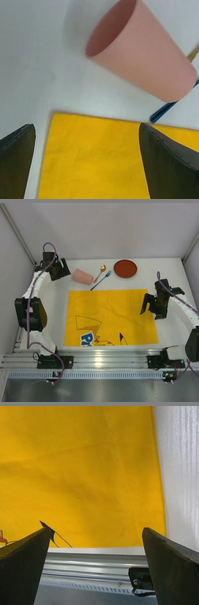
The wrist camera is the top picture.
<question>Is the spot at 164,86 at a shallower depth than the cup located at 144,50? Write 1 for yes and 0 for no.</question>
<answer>0</answer>
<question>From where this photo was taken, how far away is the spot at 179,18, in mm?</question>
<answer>334 mm</answer>
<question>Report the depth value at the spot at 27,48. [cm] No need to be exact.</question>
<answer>27 cm</answer>
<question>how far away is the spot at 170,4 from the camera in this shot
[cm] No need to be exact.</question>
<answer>33 cm</answer>
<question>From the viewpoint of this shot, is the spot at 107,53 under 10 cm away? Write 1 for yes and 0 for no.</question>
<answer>0</answer>
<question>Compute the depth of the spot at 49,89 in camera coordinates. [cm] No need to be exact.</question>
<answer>29 cm</answer>
